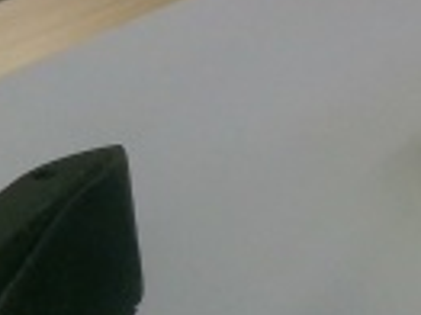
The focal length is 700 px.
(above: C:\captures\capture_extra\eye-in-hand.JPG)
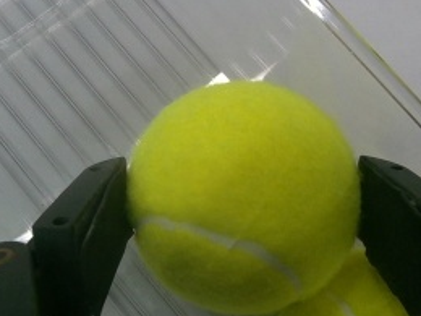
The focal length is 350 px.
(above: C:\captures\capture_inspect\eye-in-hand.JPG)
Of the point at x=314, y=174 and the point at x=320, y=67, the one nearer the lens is the point at x=314, y=174.
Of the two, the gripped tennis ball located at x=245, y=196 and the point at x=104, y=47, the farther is the point at x=104, y=47.
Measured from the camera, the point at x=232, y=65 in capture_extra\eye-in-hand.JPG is 37.5 cm away.
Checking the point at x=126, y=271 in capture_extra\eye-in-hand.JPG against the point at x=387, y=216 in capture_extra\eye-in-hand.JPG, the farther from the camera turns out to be the point at x=387, y=216 in capture_extra\eye-in-hand.JPG.
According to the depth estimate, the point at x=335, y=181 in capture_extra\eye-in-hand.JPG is 30.9 cm from the camera.
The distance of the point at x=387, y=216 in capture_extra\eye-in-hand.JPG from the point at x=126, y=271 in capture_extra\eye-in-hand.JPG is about 21.7 cm.
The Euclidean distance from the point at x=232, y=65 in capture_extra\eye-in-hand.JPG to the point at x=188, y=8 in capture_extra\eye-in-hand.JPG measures 6.3 cm.
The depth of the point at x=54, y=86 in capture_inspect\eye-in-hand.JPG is 14.4 cm.
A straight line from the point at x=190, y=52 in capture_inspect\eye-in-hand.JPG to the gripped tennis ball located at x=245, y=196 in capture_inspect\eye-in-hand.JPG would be 10.1 cm long.
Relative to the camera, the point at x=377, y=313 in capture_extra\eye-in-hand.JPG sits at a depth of 25.9 cm.
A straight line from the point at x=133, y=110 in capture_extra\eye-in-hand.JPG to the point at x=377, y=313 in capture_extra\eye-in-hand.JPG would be 16.0 cm long.
